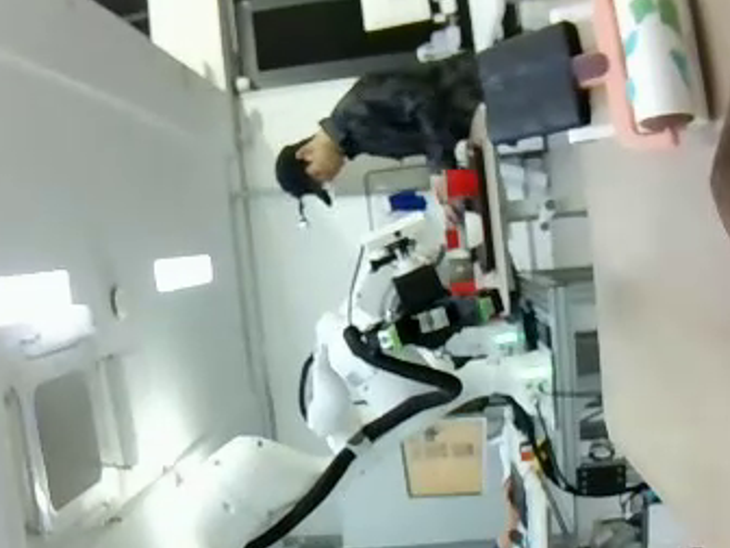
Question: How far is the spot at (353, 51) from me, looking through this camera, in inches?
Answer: ~245.8 inches

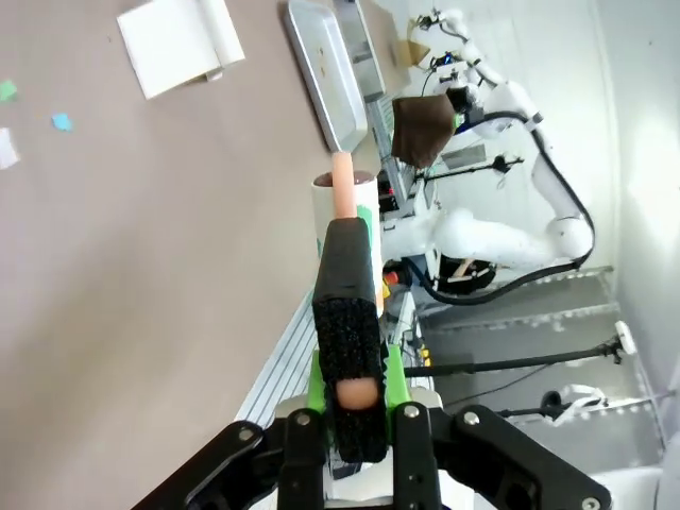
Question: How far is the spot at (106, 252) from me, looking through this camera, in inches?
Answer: ~11.3 inches

